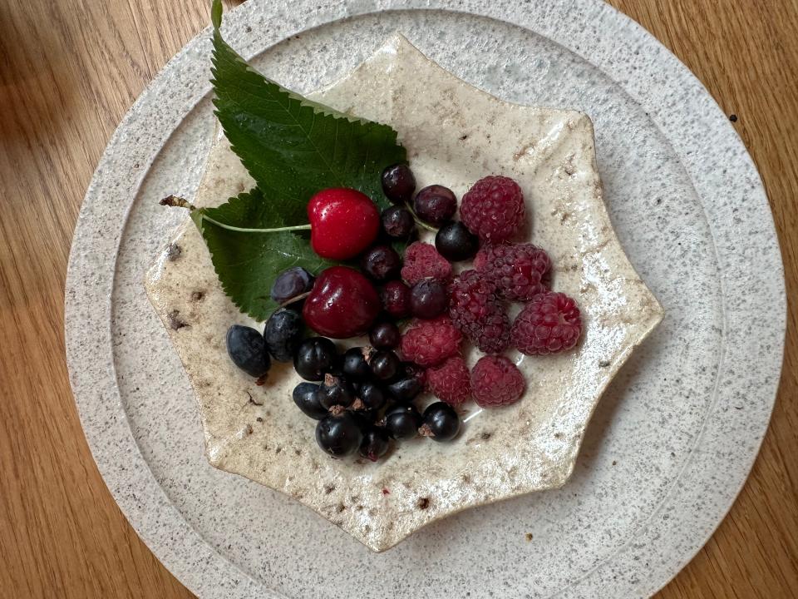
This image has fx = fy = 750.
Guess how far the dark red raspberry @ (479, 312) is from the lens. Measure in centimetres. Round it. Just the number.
23

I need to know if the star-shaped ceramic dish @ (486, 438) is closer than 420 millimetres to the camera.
yes

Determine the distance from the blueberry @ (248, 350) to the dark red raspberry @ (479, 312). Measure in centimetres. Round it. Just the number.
7

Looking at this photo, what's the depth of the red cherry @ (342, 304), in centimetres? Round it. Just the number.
23

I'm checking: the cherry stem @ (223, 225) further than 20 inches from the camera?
no

